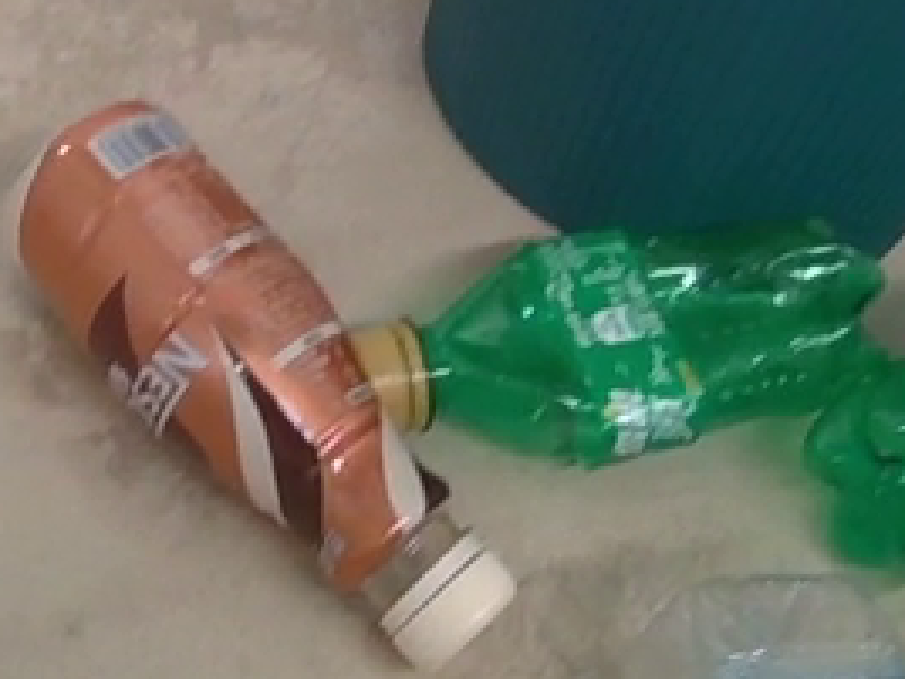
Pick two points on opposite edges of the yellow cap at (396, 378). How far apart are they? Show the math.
Actual size ≈ 3.0 cm
Opposite edges: (379, 326), (415, 431)
Size in pixels = √((415 - 379)² + (431 - 326)²) = 111 px
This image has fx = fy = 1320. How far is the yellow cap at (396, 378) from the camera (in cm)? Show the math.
Depth = focal length × actual size / size in pixels = 1320 × 3.0 / 111 = 35.7 cm
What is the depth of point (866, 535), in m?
0.362
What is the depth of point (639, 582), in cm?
35.7
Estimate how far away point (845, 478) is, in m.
0.363
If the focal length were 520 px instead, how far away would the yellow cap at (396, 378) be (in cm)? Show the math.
Depth = focal length × actual size / size in pixels = 520 × 3.0 / 111 = 14.1 cm
